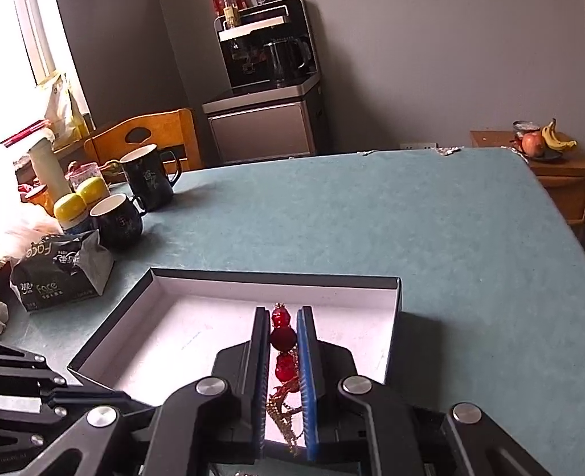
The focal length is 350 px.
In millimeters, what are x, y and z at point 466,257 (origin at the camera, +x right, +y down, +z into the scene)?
(197, 22, 362)

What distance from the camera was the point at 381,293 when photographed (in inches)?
12.51

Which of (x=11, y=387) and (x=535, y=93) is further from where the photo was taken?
(x=535, y=93)

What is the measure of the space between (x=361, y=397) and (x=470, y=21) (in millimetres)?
1526

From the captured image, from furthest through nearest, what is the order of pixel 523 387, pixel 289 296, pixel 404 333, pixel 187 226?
pixel 187 226 > pixel 289 296 > pixel 404 333 > pixel 523 387

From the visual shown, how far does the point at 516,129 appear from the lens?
44.35 inches

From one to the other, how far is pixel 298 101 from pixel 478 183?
2.723 ft

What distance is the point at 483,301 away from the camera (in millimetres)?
305

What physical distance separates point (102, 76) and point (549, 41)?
5.987ft

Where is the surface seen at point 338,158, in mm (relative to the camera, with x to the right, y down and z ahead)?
(91, -155, 674)

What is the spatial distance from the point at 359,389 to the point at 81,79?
136.6 centimetres

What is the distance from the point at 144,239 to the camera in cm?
56.9

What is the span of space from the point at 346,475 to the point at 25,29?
1.576 metres

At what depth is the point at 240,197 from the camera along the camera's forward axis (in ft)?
2.027

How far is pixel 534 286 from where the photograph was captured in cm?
29.8

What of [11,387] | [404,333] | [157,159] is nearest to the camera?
[11,387]

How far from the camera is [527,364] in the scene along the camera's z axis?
9.17 inches

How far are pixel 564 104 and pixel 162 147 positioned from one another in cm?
162.0

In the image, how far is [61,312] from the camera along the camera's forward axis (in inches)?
17.09

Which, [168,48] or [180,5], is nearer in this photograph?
[180,5]

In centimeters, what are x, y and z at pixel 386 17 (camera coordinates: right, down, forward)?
(38.9, -88.6, 118.2)

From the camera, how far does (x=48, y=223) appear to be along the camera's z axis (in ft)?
1.731

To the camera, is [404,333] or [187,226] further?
[187,226]
